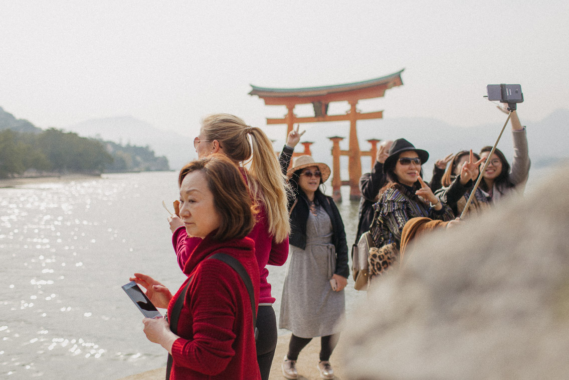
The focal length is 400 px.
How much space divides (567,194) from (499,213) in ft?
0.21

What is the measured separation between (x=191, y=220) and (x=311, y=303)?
180 cm

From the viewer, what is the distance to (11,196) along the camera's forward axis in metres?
28.6

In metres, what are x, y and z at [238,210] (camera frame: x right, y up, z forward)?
(-0.14, -0.06, 1.25)

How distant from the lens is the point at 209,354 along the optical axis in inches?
43.4

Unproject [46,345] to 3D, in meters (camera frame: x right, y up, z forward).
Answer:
(-2.46, -1.60, 4.16)

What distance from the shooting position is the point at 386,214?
2.50 meters

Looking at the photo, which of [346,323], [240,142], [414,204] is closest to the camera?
[346,323]

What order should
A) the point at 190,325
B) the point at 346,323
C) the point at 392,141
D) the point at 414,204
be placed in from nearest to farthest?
the point at 346,323 → the point at 190,325 → the point at 414,204 → the point at 392,141

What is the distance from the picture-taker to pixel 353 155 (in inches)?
719

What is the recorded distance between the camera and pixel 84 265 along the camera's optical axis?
324 inches

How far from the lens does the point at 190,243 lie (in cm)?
144

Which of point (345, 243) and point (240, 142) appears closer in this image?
point (240, 142)

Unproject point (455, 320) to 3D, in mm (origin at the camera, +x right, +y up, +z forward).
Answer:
(163, -124, 385)

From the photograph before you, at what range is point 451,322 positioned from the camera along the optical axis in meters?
0.39

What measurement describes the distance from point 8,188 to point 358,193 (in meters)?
33.8

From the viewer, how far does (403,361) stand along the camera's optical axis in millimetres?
380

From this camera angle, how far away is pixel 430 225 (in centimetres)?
204

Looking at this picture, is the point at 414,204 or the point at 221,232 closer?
the point at 221,232

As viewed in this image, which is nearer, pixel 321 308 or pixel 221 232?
pixel 221 232

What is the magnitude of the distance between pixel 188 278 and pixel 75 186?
5034 cm

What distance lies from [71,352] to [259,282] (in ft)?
11.8

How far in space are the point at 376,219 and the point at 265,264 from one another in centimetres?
112
